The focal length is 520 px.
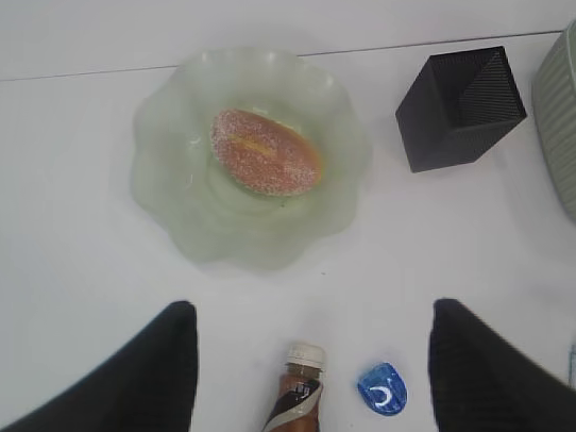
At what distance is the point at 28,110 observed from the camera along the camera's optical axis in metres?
0.528

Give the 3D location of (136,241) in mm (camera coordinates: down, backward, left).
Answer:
(23, -501, 143)

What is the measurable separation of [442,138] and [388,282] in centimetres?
14.8

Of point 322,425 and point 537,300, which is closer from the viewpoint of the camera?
point 322,425

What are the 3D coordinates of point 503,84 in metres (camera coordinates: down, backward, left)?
(-0.119, -0.467, -0.195)

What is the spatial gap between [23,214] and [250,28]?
297 mm

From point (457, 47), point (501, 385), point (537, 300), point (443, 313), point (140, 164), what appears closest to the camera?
point (501, 385)

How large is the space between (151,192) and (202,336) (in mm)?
138

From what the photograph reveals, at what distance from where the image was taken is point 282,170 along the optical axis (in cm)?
47.1

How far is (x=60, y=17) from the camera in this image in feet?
1.828

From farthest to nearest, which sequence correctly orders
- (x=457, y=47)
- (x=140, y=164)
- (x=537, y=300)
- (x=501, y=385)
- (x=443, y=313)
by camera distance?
(x=457, y=47) > (x=537, y=300) > (x=140, y=164) > (x=443, y=313) > (x=501, y=385)

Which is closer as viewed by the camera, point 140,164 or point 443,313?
point 443,313

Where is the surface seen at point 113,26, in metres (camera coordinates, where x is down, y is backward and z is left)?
(-0.202, -0.559, 0.185)

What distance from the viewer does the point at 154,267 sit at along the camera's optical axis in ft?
1.626

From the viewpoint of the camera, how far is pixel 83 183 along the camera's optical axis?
51.3 cm

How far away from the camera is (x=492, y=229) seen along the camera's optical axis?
528 millimetres

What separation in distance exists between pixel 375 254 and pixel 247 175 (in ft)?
0.490

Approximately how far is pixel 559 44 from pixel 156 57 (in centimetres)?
40.7

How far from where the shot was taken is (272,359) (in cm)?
48.0

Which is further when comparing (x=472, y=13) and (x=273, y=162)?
(x=472, y=13)

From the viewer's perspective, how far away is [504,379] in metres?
0.084

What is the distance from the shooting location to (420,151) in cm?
50.3
